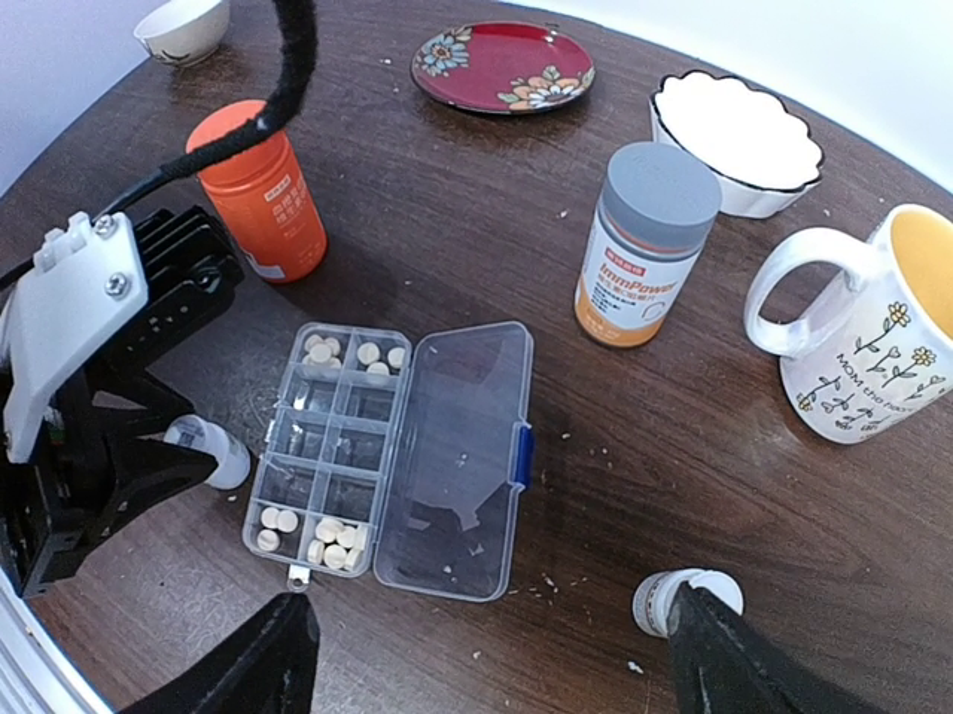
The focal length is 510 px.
To start with the rightmost of the two items in the image, which should the arm pick up, the orange bottle at column 259, row 194 or the cap at column 660, row 192?
[A] the cap
[B] the orange bottle
[A]

Which way in the image should the orange bottle at column 259, row 194 be dragged so it ends up nearer the cap at column 660, row 192, right or left?
[A] right
[B] left
[A]

